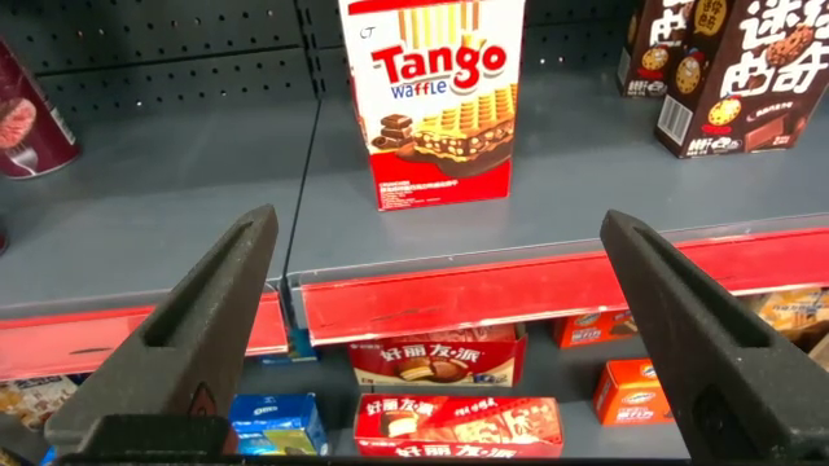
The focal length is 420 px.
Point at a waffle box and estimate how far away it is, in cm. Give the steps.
Position in the image: (434, 97)
Endpoints: (355, 105), (516, 105)
Size in pixels = 516 − 355 = 161 px
True size ≈ 10.6 cm
Distance = focal length × true size ÷ size in pixels = 420 × 10.6 ÷ 161 = 27.7 cm
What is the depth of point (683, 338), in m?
0.085
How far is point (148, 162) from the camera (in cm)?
39.8
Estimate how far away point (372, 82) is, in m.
0.251
